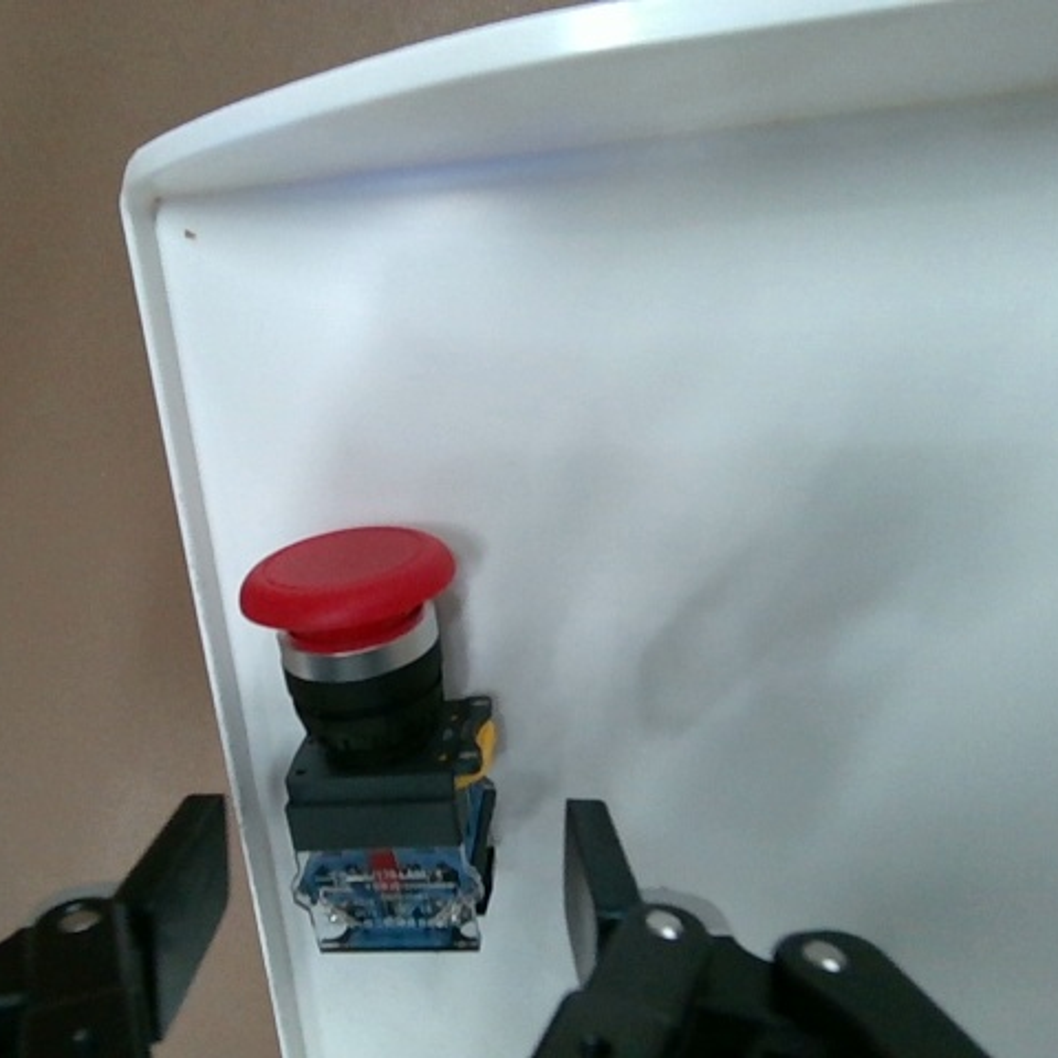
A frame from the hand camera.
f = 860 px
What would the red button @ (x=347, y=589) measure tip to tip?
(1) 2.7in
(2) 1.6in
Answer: 2
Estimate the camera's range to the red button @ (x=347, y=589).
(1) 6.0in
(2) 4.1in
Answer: 1
